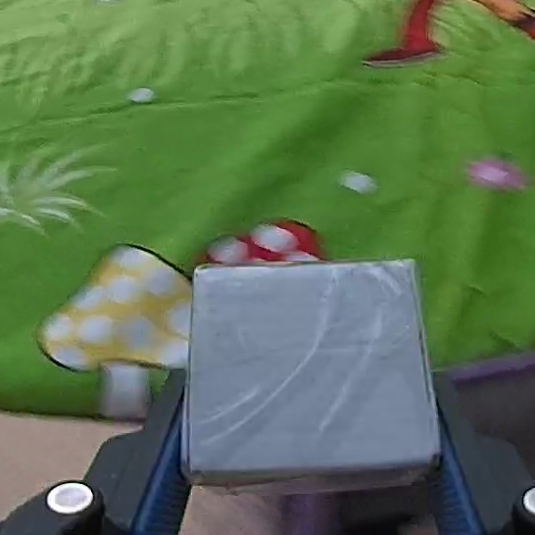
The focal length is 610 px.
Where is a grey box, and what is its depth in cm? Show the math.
Location: (310, 385)
Edges: (188, 381), (429, 373)
Size in the image = sqrt((429 - 188)^2 + (381 - 373)^2) = 241 px
Actual size: about 4.2 cm
Distance = focal length * actual size / size in the image = 610 * 4.2 / 241 = 10.6 cm
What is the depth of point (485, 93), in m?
0.271
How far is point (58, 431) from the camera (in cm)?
17.4
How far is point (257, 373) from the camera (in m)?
0.101
